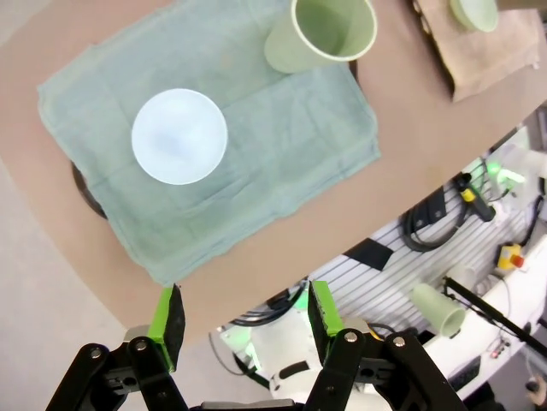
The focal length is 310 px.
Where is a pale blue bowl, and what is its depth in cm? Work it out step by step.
Position in the image: (178, 136)
Opposite edges: (145, 171), (213, 102)
Apparent size = sqrt((213 - 145)^2 + (171 - 102)^2) = 97 px
Real size: about 11.7 cm
Distance from the camera = focal length * real size / apparent size = 310 * 11.7 / 97 = 37.4 cm
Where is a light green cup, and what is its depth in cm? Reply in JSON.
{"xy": [324, 32], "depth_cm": 33.1}
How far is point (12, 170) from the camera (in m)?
0.362
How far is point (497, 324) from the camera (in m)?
0.505
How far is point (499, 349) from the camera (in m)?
0.912
